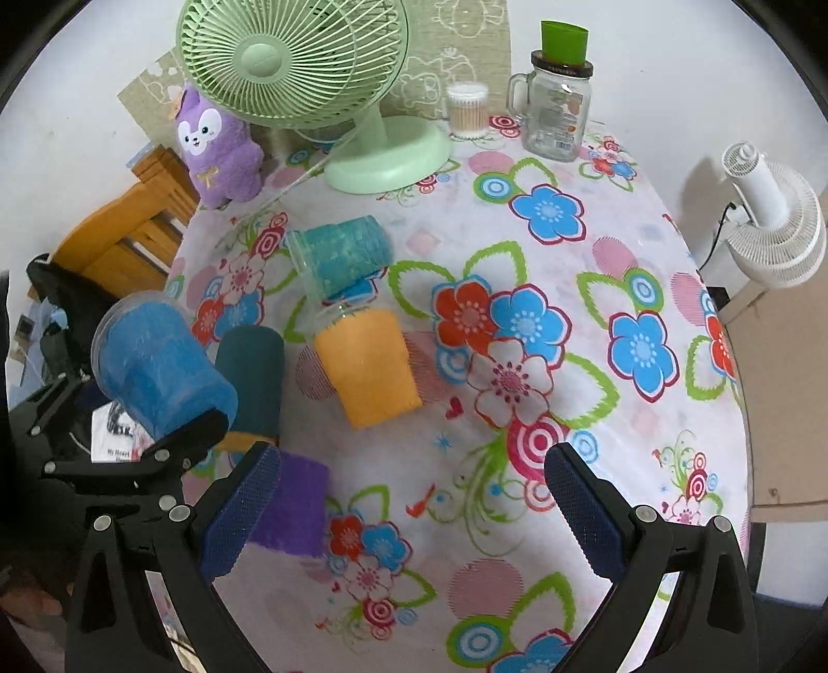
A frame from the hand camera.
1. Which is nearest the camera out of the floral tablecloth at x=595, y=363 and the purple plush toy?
the floral tablecloth
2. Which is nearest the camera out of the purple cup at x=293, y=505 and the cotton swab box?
the purple cup
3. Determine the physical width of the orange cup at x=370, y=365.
around 0.060m
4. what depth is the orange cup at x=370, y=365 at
around 0.209m
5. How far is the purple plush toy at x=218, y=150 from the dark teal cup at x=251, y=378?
around 0.344m
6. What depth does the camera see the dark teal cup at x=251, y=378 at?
around 0.235m
